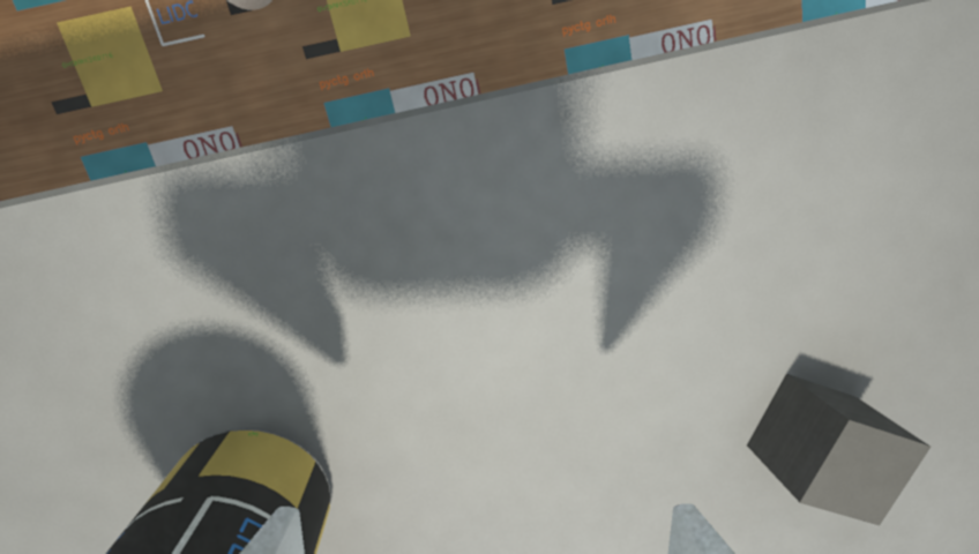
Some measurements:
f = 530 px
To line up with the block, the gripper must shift right.
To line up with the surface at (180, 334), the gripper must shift left.
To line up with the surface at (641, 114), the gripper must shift right.
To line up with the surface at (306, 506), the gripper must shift left.
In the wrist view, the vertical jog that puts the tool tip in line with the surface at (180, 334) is 2 cm up.
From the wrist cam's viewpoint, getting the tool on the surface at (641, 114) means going up.
